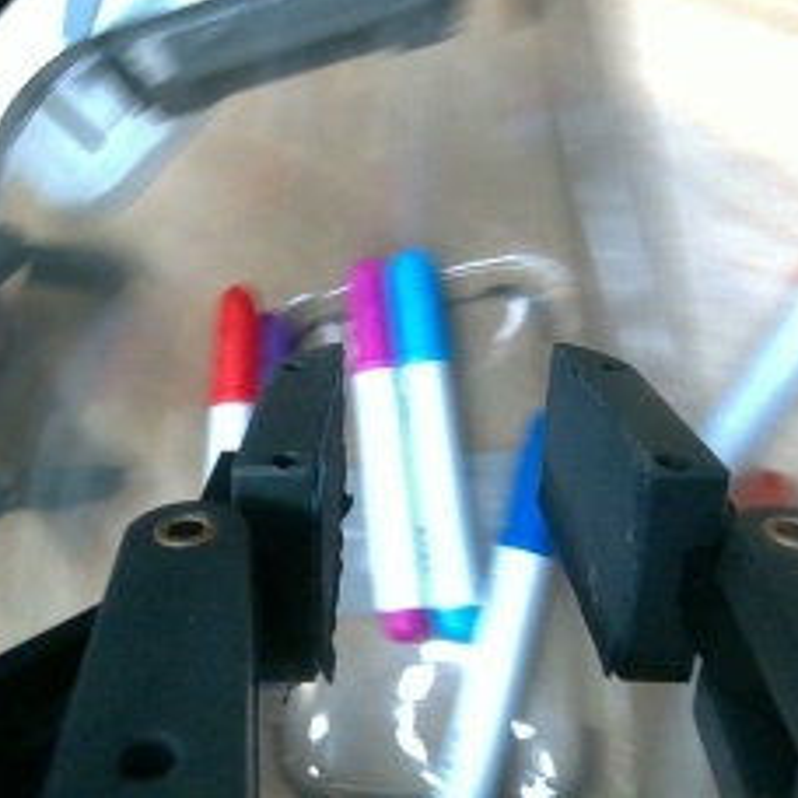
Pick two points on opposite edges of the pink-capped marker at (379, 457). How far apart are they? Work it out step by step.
True size ≈ 13.4 cm
Edge pixels: (354, 268), (404, 643)
Apparent size = √((404 - 354)² + (643 - 268)²) = 378 px
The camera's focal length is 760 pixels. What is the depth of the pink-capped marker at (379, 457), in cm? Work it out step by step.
Distance from the camera = focal length · true size / apparent size = 760 · 13.4 / 378 = 26.9 cm
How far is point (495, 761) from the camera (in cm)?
22.3
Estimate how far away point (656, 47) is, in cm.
29.1
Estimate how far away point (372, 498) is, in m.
0.25
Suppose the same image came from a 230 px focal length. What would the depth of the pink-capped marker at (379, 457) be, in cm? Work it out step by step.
Distance from the camera = focal length · true size / apparent size = 230 · 13.4 / 378 = 8.2 cm
